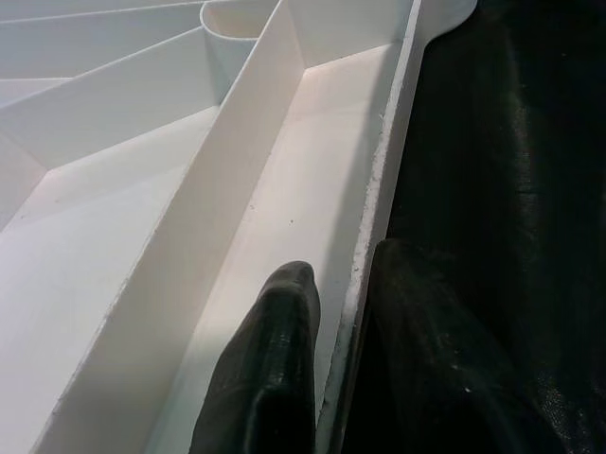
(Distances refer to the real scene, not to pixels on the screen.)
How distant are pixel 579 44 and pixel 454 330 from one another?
0.157m

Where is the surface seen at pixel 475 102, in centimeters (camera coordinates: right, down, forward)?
(6.9, -5.1, 15.4)

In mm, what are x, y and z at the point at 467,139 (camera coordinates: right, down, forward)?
(61, -33, 143)

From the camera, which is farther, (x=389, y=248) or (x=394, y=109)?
(x=394, y=109)

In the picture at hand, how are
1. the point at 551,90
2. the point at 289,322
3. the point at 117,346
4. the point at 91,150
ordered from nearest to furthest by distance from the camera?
the point at 289,322, the point at 117,346, the point at 551,90, the point at 91,150

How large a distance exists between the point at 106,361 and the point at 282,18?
0.530 feet

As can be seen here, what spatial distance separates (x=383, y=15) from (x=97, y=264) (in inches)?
7.14

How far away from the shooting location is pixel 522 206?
12.3 centimetres

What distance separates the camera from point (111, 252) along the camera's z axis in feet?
0.572

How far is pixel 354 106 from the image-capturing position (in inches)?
7.44

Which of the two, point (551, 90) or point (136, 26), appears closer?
point (551, 90)

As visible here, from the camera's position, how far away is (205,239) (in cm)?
13.7

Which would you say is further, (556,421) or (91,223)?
(91,223)

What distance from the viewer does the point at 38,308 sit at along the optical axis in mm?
165

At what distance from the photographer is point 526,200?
12.4 centimetres

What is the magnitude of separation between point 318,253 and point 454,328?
8.5 cm

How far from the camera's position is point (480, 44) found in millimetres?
172

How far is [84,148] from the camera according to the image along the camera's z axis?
22.2 centimetres

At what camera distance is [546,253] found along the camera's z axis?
4.46 inches

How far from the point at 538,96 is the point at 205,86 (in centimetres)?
15.6

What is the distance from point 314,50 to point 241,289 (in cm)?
13.3

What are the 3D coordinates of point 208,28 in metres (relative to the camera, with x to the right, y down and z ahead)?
(-0.047, -0.095, 0.179)

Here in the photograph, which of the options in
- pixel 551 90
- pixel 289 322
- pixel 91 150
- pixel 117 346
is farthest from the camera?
pixel 91 150
